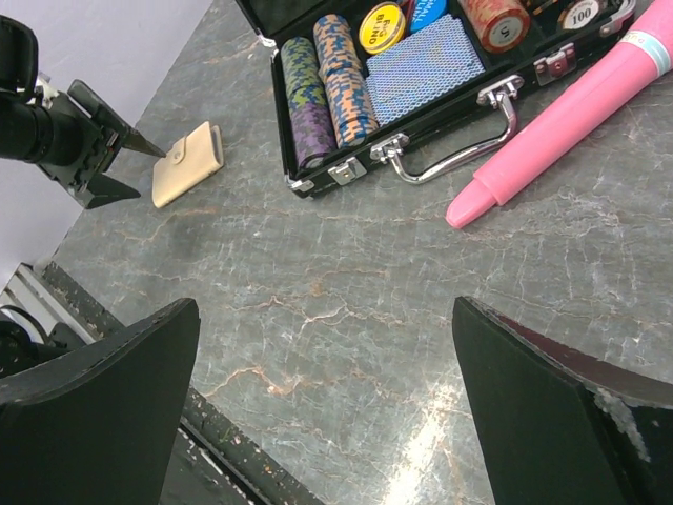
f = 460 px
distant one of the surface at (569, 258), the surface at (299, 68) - the surface at (299, 68)
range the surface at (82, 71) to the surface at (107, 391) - 769 mm
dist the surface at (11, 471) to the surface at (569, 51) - 386 mm
